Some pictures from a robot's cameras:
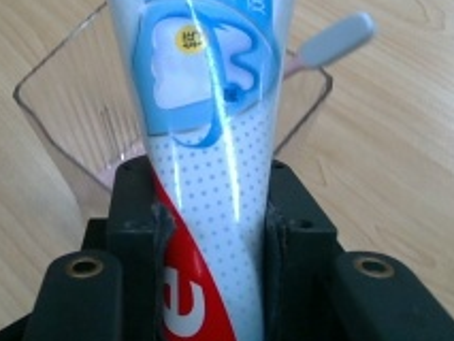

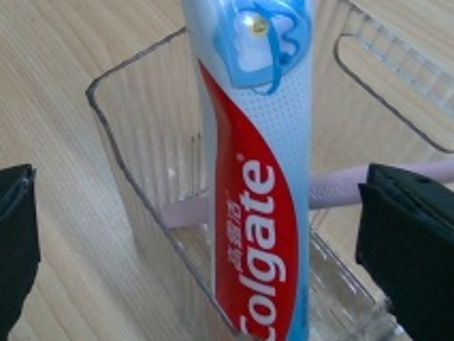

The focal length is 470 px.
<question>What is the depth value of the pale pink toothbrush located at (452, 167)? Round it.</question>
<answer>6 inches.</answer>
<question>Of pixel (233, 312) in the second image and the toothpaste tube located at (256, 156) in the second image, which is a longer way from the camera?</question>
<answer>Pixel (233, 312) in the second image.</answer>
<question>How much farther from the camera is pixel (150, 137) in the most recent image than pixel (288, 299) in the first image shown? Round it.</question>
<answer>4 inches.</answer>
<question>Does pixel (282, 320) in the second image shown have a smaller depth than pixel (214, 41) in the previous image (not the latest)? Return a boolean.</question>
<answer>False</answer>
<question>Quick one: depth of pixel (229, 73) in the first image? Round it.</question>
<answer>3 inches.</answer>
